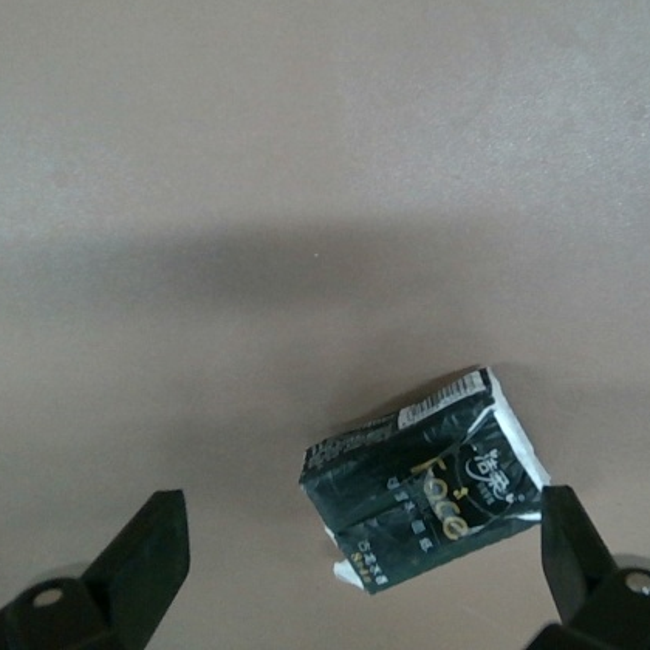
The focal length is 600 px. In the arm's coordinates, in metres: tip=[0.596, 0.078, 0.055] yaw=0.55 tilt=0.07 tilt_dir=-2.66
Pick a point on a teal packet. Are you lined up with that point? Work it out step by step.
Teal packet: at (440, 478)
Spot straight below the gripper: (378, 449)
Error right in the image ≈ 0.020 m
Error up in the image ≈ -0.009 m
Image right, in the arm's axes = (cos(yaw), sin(yaw)) = (cos(0.55), sin(0.55)) = (0.853, 0.523)
Image up, in the arm's axes = (-sin(yaw), cos(yaw)) = (-0.523, 0.853)
Move = error right * image right + error up * image up = 0.020 * (0.853, 0.523) + (-0.009) * (-0.523, 0.853) = (0.022, 0.003) m
Target = tip + move = (0.596, 0.078) + (0.022, 0.003) = (0.618, 0.081) m
Length of the move = sqrt(0.022^2 + 0.003^2) = 0.022 m
Lined up (within 0.02 m)? 0.022 >= 0.02, so no
